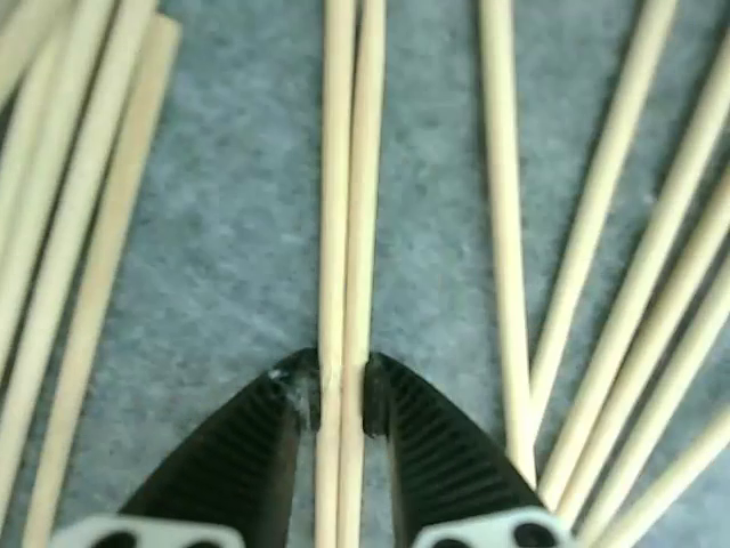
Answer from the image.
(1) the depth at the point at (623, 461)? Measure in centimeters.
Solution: approx. 13.8 centimeters
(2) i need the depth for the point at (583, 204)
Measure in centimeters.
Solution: approx. 11.6 centimeters
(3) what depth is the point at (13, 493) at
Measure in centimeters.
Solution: approx. 13.2 centimeters
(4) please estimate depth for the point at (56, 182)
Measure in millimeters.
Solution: approx. 109 millimeters
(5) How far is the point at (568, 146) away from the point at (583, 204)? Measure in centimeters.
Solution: approx. 1.3 centimeters
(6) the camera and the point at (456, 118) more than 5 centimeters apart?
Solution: yes
